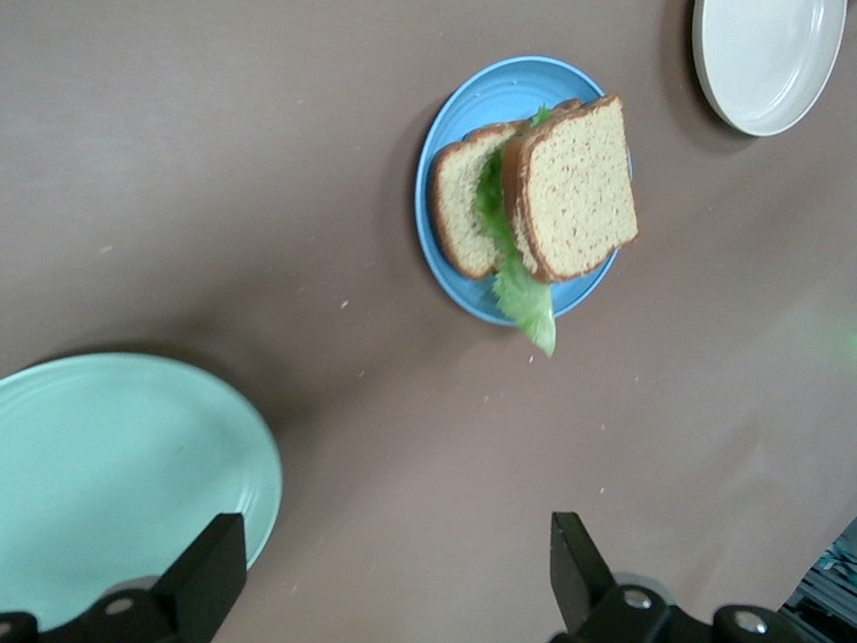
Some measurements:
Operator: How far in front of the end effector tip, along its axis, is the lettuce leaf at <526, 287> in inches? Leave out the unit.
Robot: 8.5
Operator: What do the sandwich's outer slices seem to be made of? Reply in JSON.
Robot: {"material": "bread"}
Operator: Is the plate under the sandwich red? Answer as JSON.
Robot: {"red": false, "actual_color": "blue"}
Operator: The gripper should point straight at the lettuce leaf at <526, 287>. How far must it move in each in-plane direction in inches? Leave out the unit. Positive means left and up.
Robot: [-3.0, +2.8]
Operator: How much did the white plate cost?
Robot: Can't tell from the photo.
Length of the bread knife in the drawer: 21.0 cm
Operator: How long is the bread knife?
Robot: 21.0 cm
